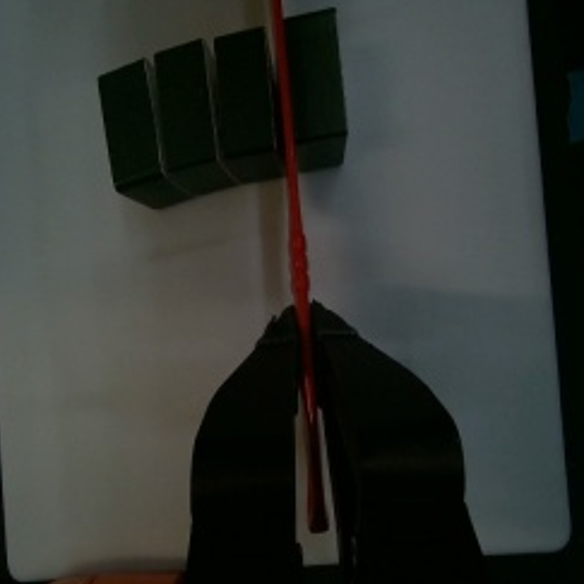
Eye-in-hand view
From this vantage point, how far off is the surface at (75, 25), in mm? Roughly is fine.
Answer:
Its depth is about 192 millimetres.
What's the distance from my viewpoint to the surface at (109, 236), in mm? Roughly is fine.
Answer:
It's roughly 192 millimetres from the lens.
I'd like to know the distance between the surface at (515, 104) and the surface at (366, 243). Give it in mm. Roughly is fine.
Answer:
Roughly 84 millimetres in a straight line.
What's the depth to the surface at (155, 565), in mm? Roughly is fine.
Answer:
Approximately 191 millimetres.
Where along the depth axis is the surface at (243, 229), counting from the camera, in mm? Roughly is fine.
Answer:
Approximately 186 millimetres.
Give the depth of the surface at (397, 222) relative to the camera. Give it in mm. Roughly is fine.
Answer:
It's roughly 180 millimetres from the lens.
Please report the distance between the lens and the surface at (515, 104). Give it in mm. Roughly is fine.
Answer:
Somewhere near 175 millimetres.
